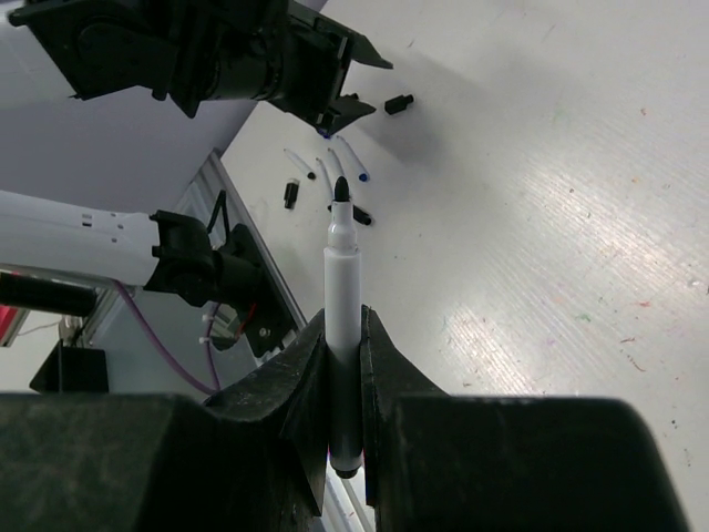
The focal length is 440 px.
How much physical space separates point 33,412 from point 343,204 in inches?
2.96

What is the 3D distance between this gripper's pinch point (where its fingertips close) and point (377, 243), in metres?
0.319

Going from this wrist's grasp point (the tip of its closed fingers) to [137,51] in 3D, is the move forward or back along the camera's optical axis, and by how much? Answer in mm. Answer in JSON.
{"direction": "forward", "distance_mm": 130}

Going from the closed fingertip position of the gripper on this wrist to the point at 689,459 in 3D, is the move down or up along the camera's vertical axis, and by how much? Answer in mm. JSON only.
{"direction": "down", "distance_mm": 101}

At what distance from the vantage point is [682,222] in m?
0.296

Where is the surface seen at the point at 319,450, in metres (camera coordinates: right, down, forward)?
(-0.010, 0.044, 0.102)

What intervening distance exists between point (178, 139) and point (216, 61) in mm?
445

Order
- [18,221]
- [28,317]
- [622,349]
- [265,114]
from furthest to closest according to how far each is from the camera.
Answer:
[28,317]
[265,114]
[18,221]
[622,349]

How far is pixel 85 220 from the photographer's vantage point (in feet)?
1.341

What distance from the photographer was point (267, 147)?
64.6cm

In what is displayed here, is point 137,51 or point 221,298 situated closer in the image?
point 137,51

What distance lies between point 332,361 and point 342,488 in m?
0.354

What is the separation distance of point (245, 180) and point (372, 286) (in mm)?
321

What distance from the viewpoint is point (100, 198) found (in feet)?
2.304

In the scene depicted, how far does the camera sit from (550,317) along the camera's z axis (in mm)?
335

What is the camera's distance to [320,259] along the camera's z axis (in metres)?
0.515

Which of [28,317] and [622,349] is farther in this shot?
[28,317]

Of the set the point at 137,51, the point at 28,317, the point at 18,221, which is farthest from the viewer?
the point at 28,317

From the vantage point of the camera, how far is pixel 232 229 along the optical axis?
64.0 cm

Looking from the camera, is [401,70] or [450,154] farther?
[401,70]

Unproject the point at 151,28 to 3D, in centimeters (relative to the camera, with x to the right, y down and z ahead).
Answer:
(-13.6, -15.1, 27.6)

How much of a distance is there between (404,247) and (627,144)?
8.23 inches

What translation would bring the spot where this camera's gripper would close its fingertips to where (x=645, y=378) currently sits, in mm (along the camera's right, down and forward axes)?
(194, 58, 138)

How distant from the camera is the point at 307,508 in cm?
8.9

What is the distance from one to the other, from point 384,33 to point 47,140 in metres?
0.492

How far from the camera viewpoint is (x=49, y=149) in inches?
24.32

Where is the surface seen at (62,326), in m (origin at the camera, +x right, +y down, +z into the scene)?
(-0.663, 0.137, 0.948)
